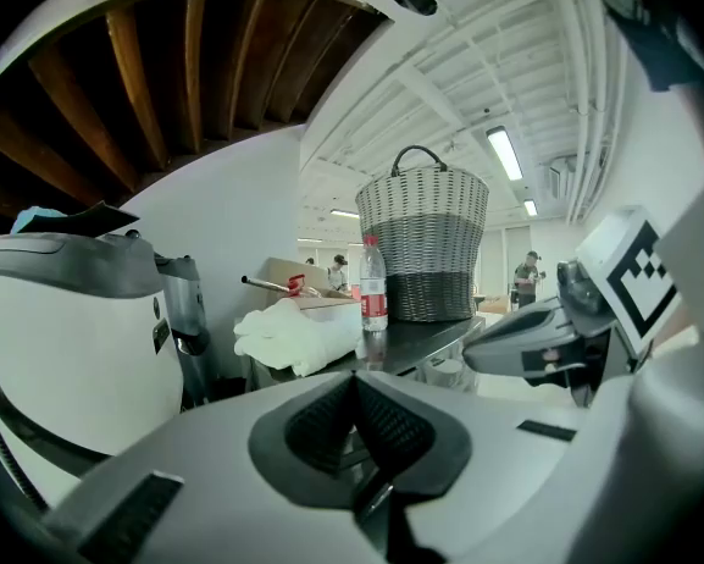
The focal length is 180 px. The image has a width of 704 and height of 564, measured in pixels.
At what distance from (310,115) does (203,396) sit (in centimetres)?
233.4

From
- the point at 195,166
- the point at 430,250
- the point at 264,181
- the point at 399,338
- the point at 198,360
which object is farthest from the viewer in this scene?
the point at 264,181

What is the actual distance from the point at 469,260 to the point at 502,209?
170.92 inches

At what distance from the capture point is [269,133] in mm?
1316

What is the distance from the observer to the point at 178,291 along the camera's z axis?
704mm

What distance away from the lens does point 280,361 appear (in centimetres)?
23.0

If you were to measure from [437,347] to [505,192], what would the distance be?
3796mm

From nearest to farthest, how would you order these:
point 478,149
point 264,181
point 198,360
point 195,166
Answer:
point 198,360, point 195,166, point 264,181, point 478,149

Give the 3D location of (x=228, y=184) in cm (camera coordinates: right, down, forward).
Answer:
(-99.3, -78.2, 120.3)

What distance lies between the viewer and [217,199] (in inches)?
46.12

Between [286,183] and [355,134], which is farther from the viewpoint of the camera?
[355,134]

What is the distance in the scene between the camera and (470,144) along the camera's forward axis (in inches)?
59.99

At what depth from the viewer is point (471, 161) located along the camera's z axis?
2.056 metres

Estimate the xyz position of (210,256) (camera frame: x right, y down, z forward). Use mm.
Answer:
(-1092, -189, 1198)

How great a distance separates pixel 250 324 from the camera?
0.350m

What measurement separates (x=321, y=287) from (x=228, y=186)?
1.169 metres

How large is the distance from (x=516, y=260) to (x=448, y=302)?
5.063m

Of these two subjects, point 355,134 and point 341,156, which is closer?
point 355,134

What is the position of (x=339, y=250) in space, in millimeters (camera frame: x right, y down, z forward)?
(-333, -852, 4941)

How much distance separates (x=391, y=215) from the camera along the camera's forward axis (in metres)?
0.478

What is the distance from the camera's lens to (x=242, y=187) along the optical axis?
1277 mm

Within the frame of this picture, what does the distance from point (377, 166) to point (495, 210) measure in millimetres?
3007

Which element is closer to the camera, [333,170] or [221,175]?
[221,175]
